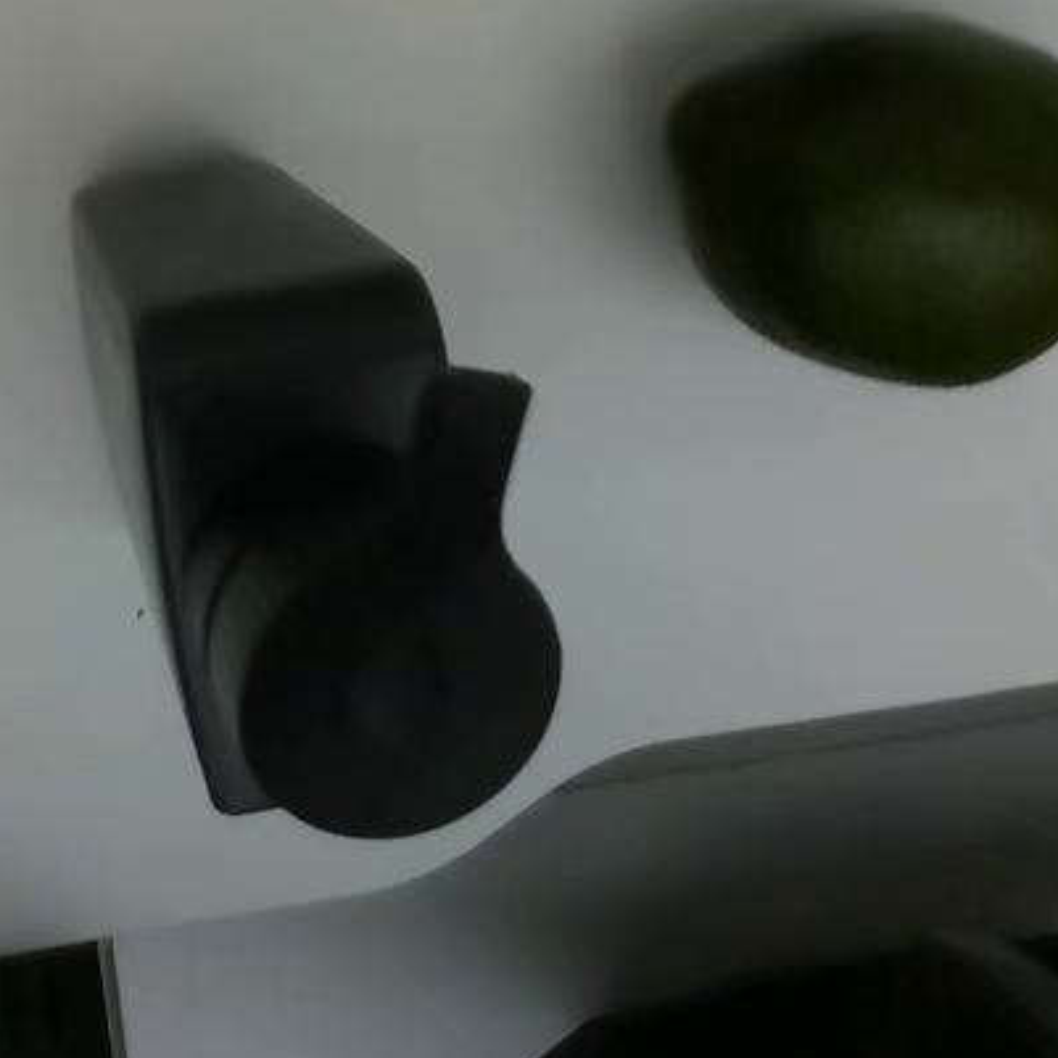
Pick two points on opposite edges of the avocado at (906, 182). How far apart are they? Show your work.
Real size ≈ 6.0 cm
Endpoints: (873, 18), (947, 386)
Size in the image = √((947 − 873)² + (386 − 18)²) = 375 px
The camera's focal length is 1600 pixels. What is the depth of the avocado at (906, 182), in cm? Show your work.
Depth = focal length × real size / size in the image = 1600 × 6.0 / 375 = 25.6 cm
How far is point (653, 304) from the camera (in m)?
0.30
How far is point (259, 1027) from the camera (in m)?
0.37
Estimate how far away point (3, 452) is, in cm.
28.5
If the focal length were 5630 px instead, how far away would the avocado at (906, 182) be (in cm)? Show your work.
Depth = focal length × real size / size in the image = 5630 × 6.0 / 375 = 90.1 cm
